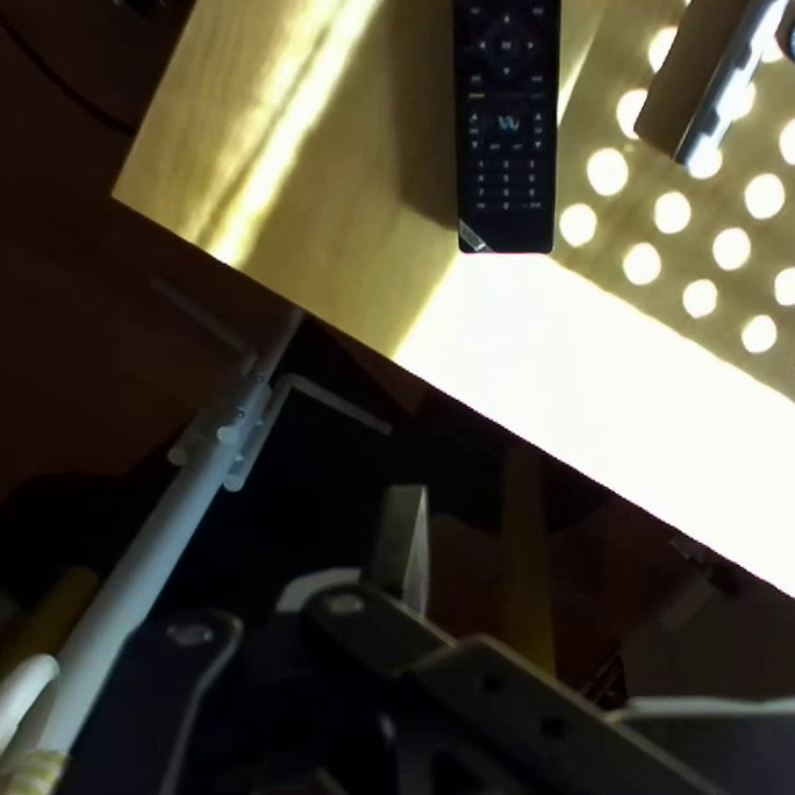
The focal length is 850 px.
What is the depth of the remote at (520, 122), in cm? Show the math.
Real size ≈ 5.5 cm
Edges: (455, 122), (557, 122)
Size in pixels = 557 - 455 = 102 px
Depth = focal length * real size / size in pixels = 850 * 5.5 / 102 = 45.8 cm
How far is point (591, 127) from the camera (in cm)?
48.2
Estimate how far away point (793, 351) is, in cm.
54.3
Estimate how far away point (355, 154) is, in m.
0.493
